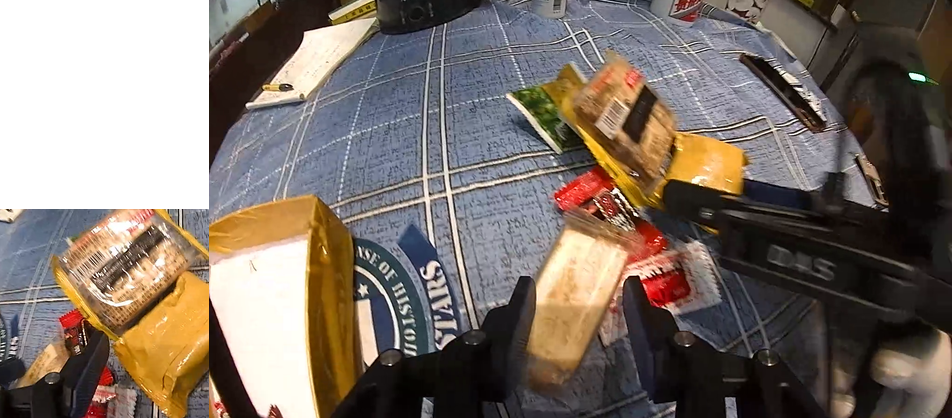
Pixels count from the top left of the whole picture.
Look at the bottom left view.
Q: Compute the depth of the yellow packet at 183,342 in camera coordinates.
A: 108 mm.
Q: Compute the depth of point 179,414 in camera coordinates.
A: 109 mm.
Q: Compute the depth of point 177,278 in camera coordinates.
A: 129 mm.
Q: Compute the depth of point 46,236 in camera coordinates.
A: 281 mm.
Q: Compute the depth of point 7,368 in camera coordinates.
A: 160 mm.
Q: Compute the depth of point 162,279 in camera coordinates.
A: 131 mm.
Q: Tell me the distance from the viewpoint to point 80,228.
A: 247 mm.
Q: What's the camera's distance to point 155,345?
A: 117 mm.
